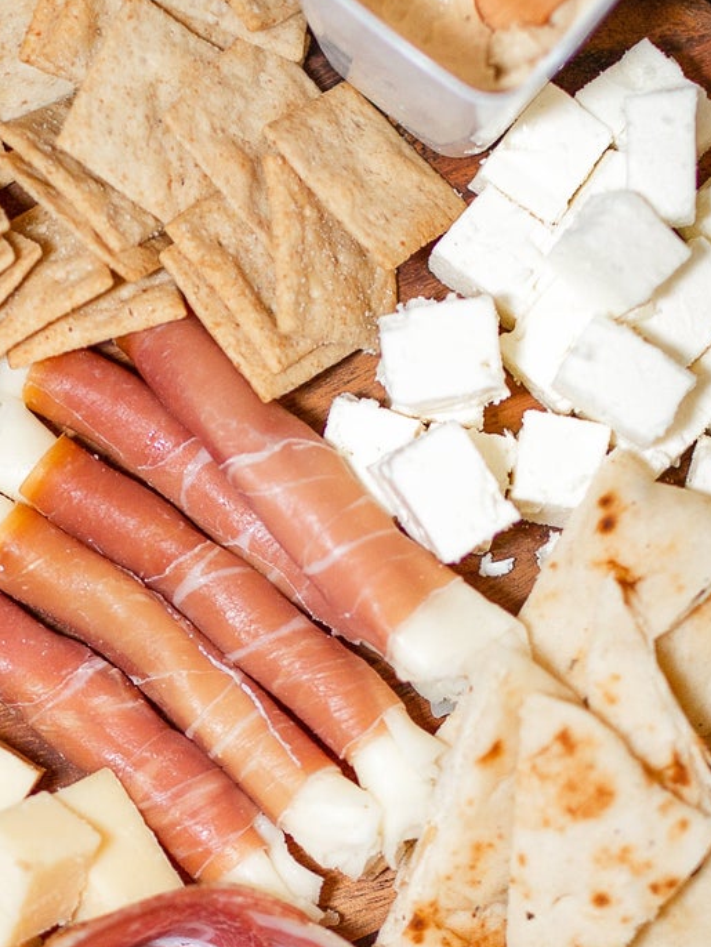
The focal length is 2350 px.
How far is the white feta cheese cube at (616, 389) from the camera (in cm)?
49.0
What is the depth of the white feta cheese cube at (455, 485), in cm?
49.5
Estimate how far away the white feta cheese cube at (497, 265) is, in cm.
50.3
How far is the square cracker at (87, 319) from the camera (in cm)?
50.9
